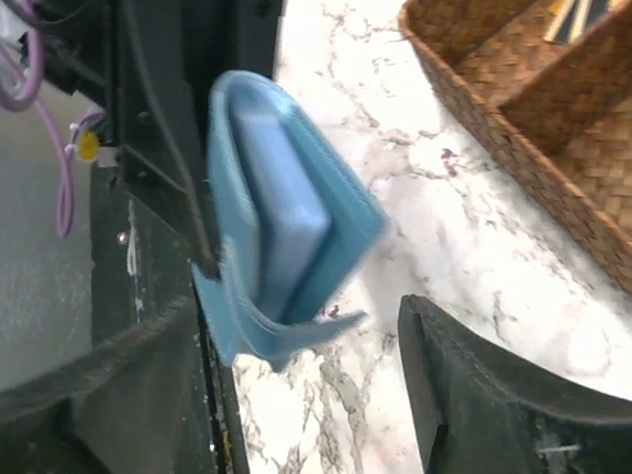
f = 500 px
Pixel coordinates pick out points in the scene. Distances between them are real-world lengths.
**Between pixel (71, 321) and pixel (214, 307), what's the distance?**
About 14 inches.

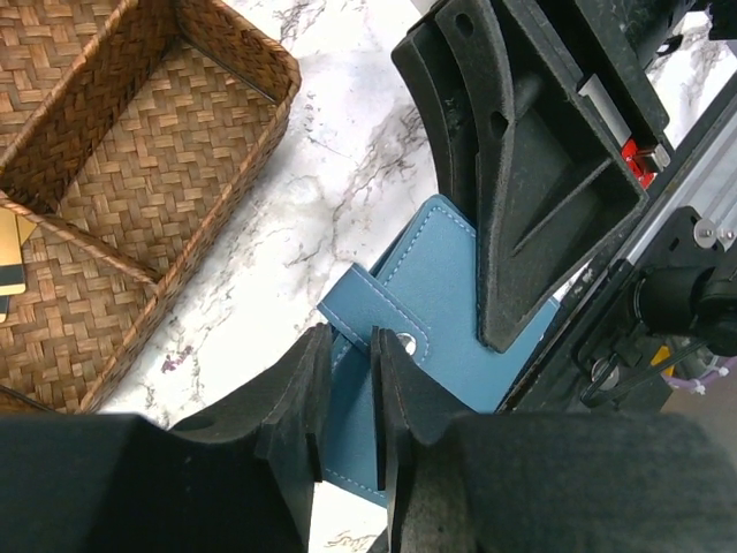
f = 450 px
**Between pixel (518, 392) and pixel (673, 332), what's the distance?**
About 6 inches.

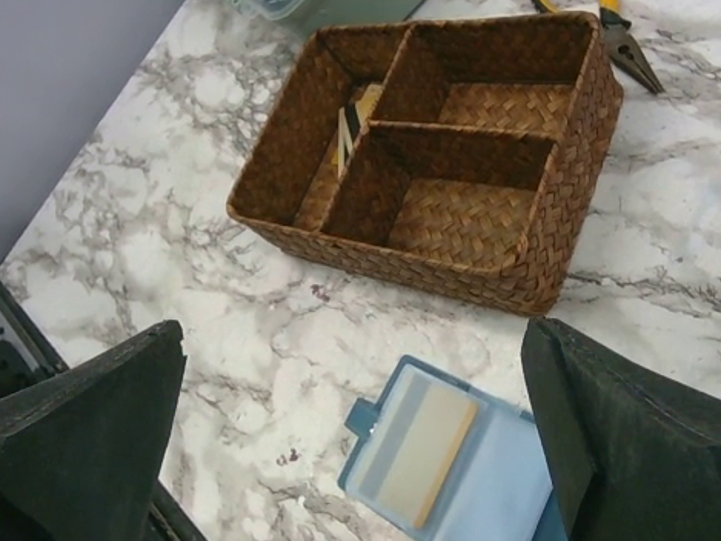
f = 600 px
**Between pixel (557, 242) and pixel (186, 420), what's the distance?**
About 14 inches.

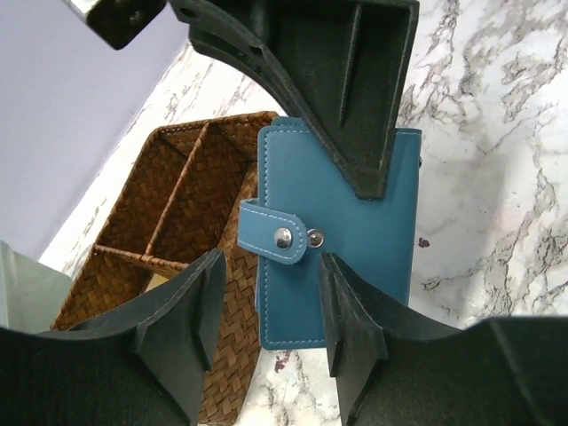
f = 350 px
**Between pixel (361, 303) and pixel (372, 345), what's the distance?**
About 1 inch.

